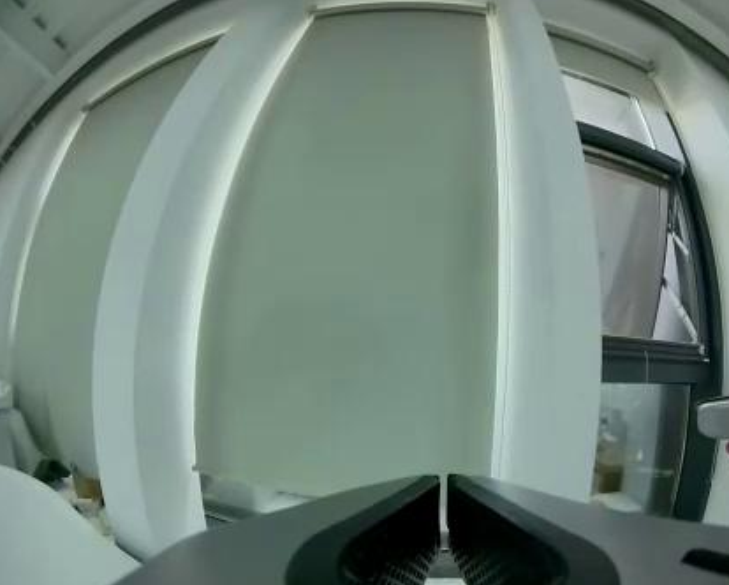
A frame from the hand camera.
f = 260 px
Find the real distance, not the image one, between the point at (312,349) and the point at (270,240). The distance from the point at (312,349) to the point at (270,240) is 32.0 cm.
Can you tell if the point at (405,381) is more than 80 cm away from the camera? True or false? false
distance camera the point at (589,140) The depth of the point at (589,140) is 76.0 cm.
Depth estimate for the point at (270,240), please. In camera coordinates, the point at (270,240) has a depth of 74.5 cm.
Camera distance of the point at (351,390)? The point at (351,390) appears at a camera distance of 59.3 cm.
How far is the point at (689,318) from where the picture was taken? In camera coordinates, the point at (689,318) has a depth of 51.0 cm.
